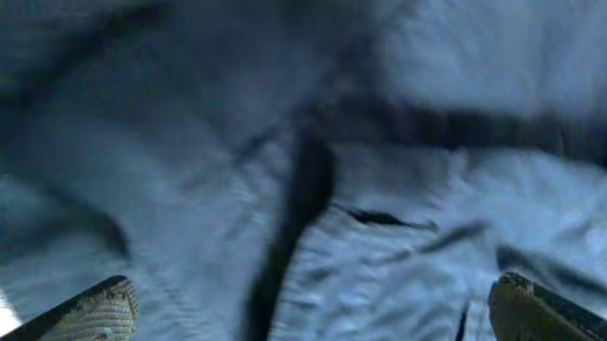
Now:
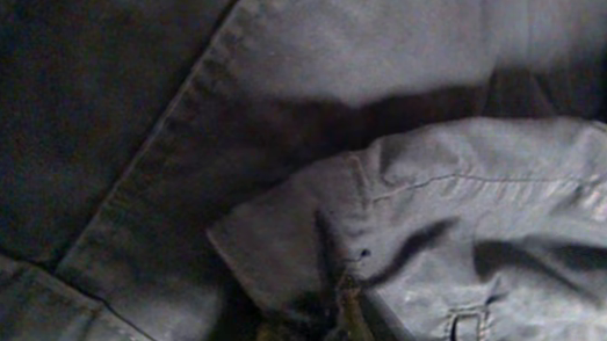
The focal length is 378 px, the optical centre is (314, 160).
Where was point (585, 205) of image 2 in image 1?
[588, 236]
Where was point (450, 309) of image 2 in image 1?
[468, 288]
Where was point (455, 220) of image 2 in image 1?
[494, 225]
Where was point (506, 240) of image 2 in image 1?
[520, 249]
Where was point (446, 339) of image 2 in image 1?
[458, 313]
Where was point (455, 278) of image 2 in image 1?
[479, 267]
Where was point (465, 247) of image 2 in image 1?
[493, 245]
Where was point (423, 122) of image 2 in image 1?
[480, 142]
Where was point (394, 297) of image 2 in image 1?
[432, 268]
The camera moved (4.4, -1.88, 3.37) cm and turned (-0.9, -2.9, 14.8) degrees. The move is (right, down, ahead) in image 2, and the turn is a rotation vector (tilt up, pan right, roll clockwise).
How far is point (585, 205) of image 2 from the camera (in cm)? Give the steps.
Same point in image 1: (588, 236)
Lens distortion: small
Without the rotation = (588, 236) rotated by (0.9, 2.9, -14.8) degrees = (628, 155)
Disparity in y = 155 - 205 = -50 px
Pixels from centre = 155 - 160 = -5 px
Depth = (focal length · move down - pixels from centre · move ahead) / disparity = (378 · (-1.88) - (-5) · 3.37) / (-50) = (-710.64 - (-16.85)) / (-50) = -693.79 / (-50) = 13.9 cm
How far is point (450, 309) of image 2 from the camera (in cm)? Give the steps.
Same point in image 1: (468, 288)
Lens distortion: small
Without the rotation = (468, 288) rotated by (0.9, 2.9, -14.8) degrees = (518, 238)
Disparity in y = 238 - 309 = -71 px
Pixels from centre = 238 - 160 = 78 px
Depth = (focal length · move down - pixels from centre · move ahead) / disparity = (378 · (-1.88) - 78 · 3.37) / (-71) = (-710.64 - 262.86) / (-71) = -973.5 / (-71) = 13.7 cm
